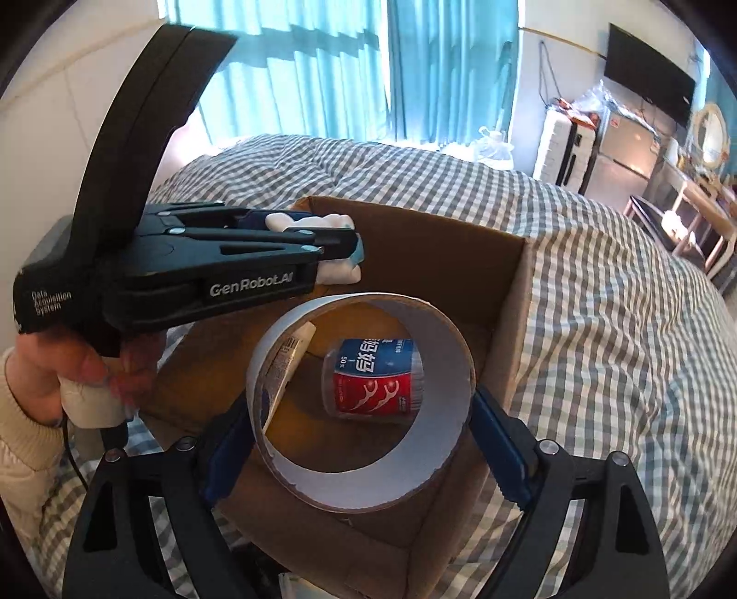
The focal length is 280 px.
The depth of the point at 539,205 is 34.2 cm.
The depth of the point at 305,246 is 11.2 cm.
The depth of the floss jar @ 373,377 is 17.8 cm.
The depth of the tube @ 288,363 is 23.8 cm.
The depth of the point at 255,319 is 21.6 cm.
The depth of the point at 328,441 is 20.8 cm.
